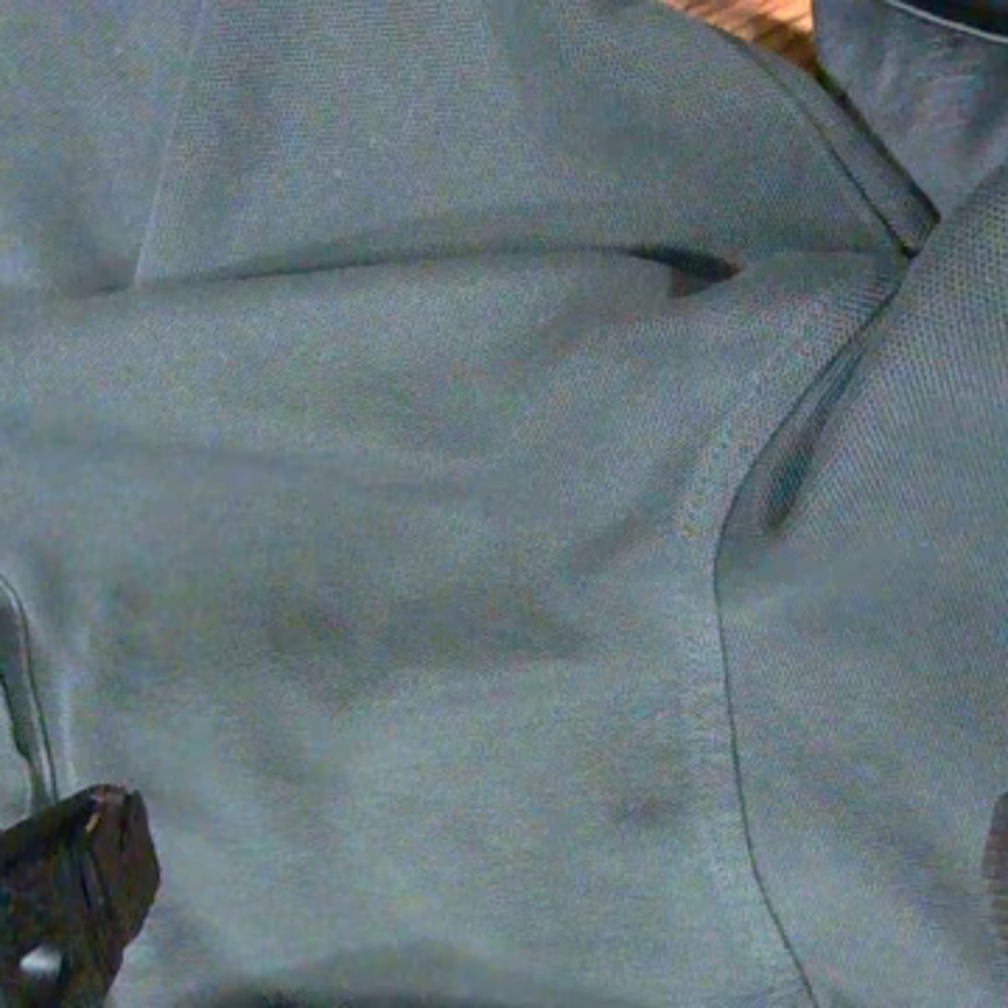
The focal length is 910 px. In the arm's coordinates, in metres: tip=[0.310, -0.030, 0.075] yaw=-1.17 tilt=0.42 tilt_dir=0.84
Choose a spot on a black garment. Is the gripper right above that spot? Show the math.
Black garment: at (494, 502)
Going straight down, the gripper lands at: (652, 655)
Error right in the image ~ -0.033 m
Error up in the image ~ 0.030 m
Image right, in the arm's axes = (cos(yaw), sin(yaw)) = (cos(-1.17), sin(-1.17)) = (0.390, -0.921)
Image up, in the arm's axes = (-sin(yaw), cos(yaw)) = (0.921, 0.390)
Move = error right * image right + error up * image up = -0.033 * (0.390, -0.921) + 0.030 * (0.921, 0.390) = (0.015, 0.042) m
New position = tip + move = (0.310, -0.030) + (0.015, 0.042) = (0.325, 0.012) m
Length of the move = sqrt(0.015**2 + 0.042**2) = 0.045 m
Lined up (within 0.02 m)? 0.045 >= 0.02, so no
